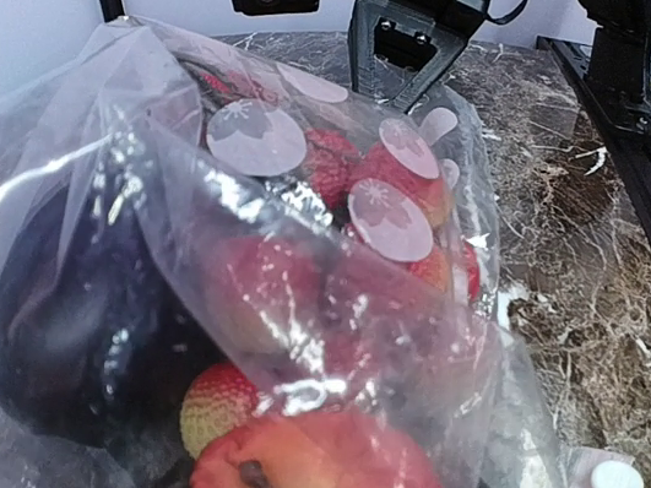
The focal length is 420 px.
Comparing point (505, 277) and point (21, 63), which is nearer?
point (505, 277)

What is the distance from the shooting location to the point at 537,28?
51.0 cm

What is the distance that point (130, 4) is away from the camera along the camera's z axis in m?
0.645

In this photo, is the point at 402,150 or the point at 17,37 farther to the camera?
the point at 17,37

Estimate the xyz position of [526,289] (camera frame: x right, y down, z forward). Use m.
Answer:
(0.095, 0.021, 0.183)

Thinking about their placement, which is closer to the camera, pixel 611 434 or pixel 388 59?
pixel 611 434

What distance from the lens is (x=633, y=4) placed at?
0.248m

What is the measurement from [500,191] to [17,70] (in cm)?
66.8

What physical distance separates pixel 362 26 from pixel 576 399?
208 millimetres

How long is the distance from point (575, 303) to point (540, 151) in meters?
0.141

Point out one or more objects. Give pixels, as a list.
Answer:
- strawberry [215, 407]
- dark eggplant [57, 326]
- red apple-like fruit [320, 480]

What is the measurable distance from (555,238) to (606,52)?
250mm

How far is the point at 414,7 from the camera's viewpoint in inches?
8.16

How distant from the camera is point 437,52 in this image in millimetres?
211

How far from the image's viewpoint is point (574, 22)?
0.485 meters

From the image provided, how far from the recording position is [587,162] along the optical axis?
0.261 metres

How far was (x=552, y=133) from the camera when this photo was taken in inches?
11.51

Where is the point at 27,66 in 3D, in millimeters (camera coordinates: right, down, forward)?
(-462, -282, 502)
